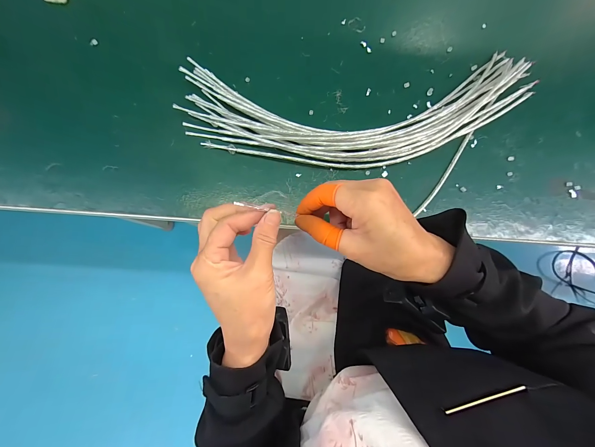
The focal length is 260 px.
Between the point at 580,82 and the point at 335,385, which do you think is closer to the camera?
the point at 335,385

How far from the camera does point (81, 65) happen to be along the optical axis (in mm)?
326

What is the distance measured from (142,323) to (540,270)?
1937 mm

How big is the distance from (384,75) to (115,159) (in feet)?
1.21

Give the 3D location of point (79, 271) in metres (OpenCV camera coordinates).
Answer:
(-1.079, 0.237, 1.276)

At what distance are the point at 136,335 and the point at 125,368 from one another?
161 mm

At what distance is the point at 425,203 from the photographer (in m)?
0.33

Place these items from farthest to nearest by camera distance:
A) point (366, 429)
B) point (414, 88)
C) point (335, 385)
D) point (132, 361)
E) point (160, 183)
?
1. point (132, 361)
2. point (414, 88)
3. point (160, 183)
4. point (335, 385)
5. point (366, 429)

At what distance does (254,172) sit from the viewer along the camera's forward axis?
0.33 m

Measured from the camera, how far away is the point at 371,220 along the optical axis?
0.637 feet

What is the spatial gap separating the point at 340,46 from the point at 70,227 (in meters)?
1.44

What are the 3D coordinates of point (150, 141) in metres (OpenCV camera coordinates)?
(-0.184, -0.103, 0.323)

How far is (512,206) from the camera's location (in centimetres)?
33.8

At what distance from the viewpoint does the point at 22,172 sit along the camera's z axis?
0.30 meters

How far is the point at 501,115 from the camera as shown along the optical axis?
347 mm

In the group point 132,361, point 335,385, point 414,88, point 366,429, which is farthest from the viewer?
point 132,361

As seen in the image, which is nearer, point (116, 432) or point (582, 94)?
point (582, 94)

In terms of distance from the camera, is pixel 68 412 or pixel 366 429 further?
pixel 68 412

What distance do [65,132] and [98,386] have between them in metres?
1.50

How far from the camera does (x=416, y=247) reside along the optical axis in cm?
20.3

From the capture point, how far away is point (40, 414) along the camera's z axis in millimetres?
1186

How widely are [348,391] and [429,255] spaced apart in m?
0.18

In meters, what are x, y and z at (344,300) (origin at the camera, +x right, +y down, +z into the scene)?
(0.081, 0.134, 0.445)
